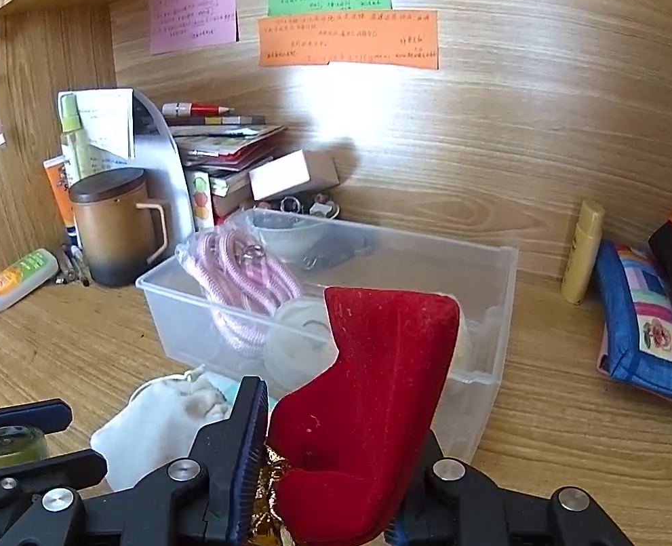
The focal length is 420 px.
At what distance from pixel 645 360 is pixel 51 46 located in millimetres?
717

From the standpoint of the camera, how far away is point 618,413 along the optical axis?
0.26m

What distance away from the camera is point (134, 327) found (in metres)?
0.36

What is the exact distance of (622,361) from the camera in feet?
0.79

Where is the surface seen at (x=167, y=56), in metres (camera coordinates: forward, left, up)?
(0.484, 0.223, 0.297)

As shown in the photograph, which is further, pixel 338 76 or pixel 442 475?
pixel 338 76

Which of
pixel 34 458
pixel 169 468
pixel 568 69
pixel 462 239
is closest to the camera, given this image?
pixel 169 468

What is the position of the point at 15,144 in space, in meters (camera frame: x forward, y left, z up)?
(0.400, 0.403, 0.169)

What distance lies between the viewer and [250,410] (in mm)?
98

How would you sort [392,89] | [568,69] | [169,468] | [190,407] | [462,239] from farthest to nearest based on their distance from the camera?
[462,239] > [392,89] > [568,69] > [190,407] > [169,468]

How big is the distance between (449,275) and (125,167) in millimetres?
376

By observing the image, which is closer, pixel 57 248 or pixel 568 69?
pixel 568 69

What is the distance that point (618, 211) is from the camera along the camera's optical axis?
1.198ft

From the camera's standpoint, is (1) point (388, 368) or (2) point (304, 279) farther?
(2) point (304, 279)

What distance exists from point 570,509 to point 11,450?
0.20m

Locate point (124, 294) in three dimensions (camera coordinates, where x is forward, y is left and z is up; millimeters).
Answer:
(409, 226, -22)

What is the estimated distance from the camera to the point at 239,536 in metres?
0.06

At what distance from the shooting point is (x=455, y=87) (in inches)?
15.16

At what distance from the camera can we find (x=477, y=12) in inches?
13.28

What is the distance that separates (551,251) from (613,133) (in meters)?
0.15

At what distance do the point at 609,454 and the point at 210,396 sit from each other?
0.27 metres

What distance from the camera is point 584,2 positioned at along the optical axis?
0.938 ft

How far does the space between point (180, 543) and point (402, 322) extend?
56 millimetres
